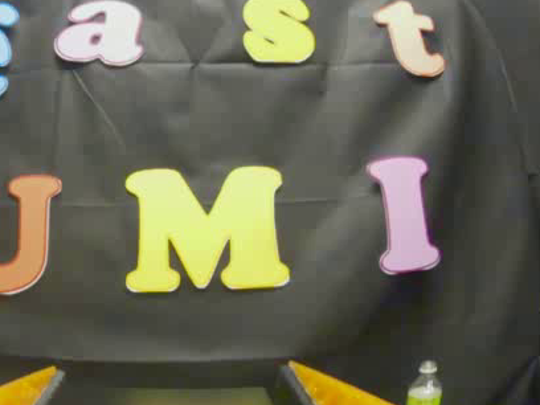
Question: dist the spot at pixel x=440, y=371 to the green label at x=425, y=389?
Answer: 352 mm.

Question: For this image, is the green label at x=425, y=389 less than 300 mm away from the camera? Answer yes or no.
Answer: No.

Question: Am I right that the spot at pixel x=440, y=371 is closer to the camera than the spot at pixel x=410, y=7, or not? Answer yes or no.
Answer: Yes.

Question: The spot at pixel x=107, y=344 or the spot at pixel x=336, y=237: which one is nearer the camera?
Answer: The spot at pixel x=107, y=344.

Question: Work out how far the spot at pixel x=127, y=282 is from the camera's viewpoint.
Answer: 851 mm.

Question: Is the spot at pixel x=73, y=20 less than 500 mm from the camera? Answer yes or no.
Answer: No.

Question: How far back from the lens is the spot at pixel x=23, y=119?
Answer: 920 mm.

